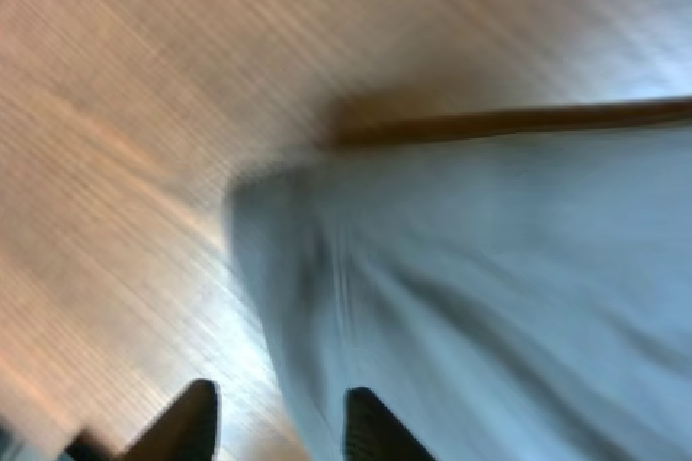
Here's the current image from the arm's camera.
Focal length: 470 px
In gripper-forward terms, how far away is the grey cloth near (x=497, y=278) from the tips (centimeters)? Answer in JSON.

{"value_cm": 9.0}

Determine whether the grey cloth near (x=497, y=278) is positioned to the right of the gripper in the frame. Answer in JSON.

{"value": true}

